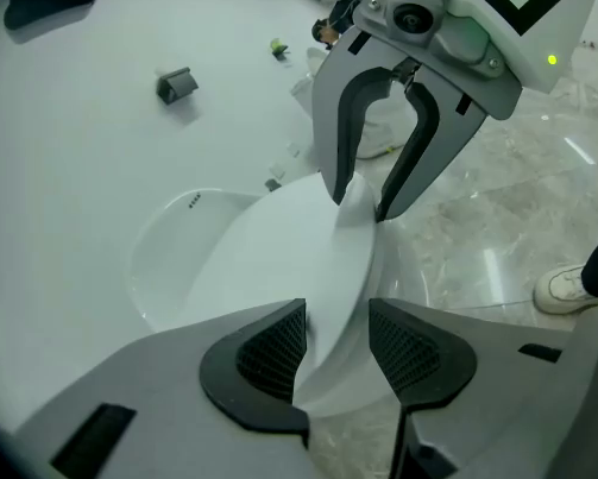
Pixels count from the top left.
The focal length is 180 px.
Question: Which lies at a shorter distance from the camera: the point at (326,346) or the point at (192,182)?
Answer: The point at (326,346).

Question: please estimate depth for the point at (186,252)
Answer: About 434 millimeters.

Question: Checking: how far is the point at (422,316) from my camera right now?
Answer: About 64 millimeters.

Question: Roughly how far is the point at (307,136) from the point at (422,316) in the actual scene?
Answer: About 1545 millimeters.

Question: how far is the point at (180,117) from the point at (285,304) in real life
Answer: About 1046 millimeters.

